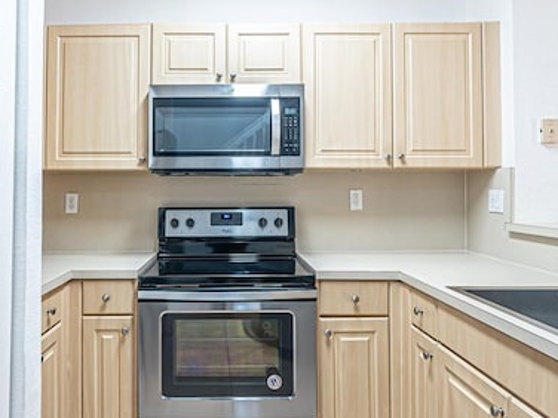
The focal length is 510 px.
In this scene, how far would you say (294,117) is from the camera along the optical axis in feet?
7.64

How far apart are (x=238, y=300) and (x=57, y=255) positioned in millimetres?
1074

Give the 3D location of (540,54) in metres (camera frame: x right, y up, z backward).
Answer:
(1.14, 0.68, -2.38)

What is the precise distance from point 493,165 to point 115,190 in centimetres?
187

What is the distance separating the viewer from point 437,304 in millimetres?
1778

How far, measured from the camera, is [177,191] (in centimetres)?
264

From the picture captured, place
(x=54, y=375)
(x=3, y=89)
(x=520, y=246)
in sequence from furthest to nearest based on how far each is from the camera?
(x=520, y=246) → (x=54, y=375) → (x=3, y=89)

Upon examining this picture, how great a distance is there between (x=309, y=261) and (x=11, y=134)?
1.47 m

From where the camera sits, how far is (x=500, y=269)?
2195 millimetres

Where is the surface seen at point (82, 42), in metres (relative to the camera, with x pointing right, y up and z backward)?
(-0.93, 0.79, -2.32)

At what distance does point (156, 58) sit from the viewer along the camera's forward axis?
2.35 m

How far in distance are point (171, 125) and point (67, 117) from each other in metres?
0.51

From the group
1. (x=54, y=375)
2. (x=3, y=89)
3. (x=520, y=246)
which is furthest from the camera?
(x=520, y=246)

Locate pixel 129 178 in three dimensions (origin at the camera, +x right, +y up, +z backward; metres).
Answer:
(-0.80, 0.16, -2.64)

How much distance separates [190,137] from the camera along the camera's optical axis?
229cm

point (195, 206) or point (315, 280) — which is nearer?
point (315, 280)

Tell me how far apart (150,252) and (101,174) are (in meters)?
0.49

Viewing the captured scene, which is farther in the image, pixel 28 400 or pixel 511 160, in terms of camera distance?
pixel 511 160

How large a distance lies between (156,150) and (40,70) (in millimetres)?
836

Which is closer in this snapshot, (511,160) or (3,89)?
(3,89)

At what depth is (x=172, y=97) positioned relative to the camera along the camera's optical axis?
227 centimetres

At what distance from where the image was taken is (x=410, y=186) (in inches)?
109

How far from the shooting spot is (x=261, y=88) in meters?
2.31
